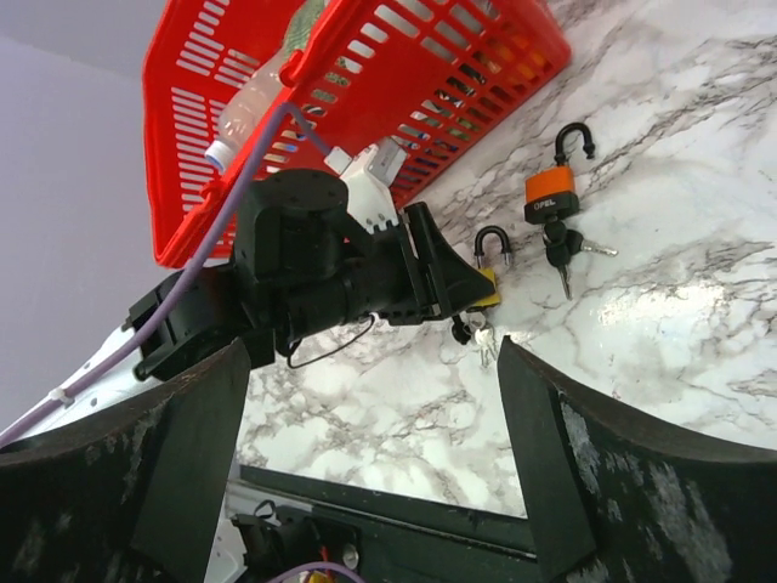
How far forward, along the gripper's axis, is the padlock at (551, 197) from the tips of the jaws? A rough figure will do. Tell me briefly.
Around 25cm forward.
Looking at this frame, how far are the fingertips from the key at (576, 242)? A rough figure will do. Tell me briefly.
32cm, roughly.
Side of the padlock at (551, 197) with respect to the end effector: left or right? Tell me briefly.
Easy: right.
